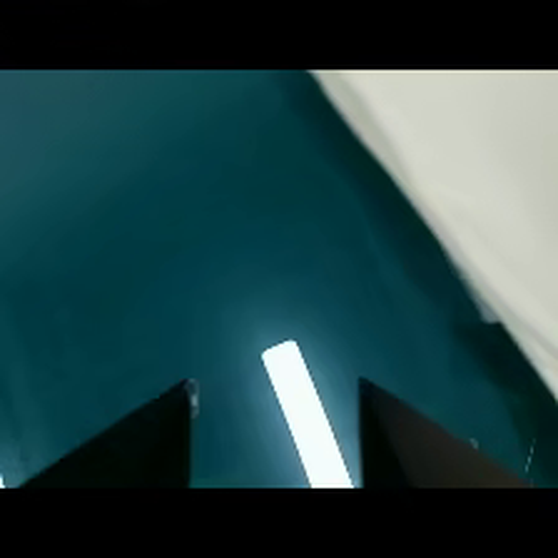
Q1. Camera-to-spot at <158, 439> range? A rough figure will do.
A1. 5 inches

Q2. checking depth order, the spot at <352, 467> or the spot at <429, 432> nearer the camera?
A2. The spot at <429, 432>

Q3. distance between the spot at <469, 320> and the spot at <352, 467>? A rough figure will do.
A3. 5 inches

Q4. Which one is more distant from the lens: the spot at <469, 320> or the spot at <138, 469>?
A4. The spot at <469, 320>

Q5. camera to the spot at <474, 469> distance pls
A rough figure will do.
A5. 4 inches

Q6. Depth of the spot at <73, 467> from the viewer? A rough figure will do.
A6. 4 inches

